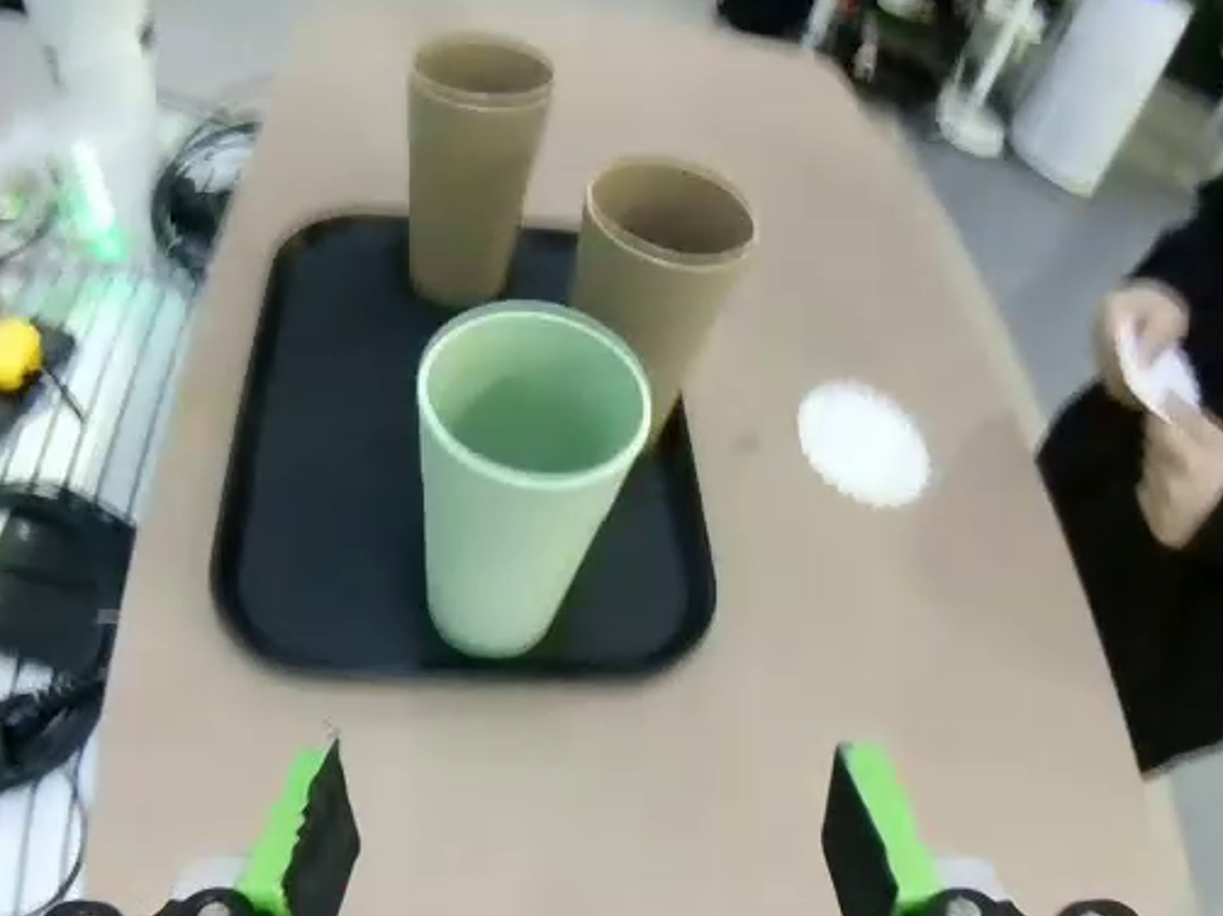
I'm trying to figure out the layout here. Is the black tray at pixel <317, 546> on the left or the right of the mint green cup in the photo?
Left.

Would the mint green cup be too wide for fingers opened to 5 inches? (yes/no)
No.

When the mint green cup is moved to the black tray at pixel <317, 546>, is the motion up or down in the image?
Down.

